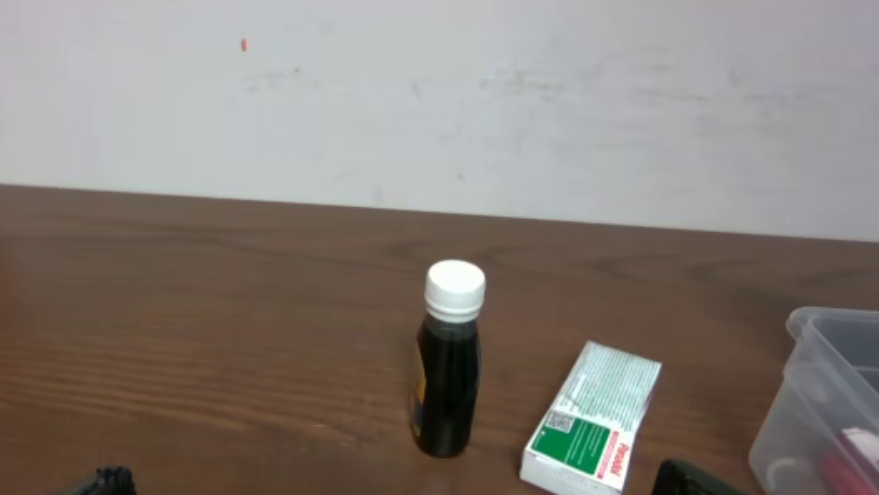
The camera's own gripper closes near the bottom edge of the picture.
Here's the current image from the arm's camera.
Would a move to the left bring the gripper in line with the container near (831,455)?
No
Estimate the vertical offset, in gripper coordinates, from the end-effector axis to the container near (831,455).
4.1 inches down
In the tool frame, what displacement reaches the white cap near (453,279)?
1.4 inches right / 1.4 inches down / 6.8 inches forward
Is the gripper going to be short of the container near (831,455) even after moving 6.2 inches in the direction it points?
No
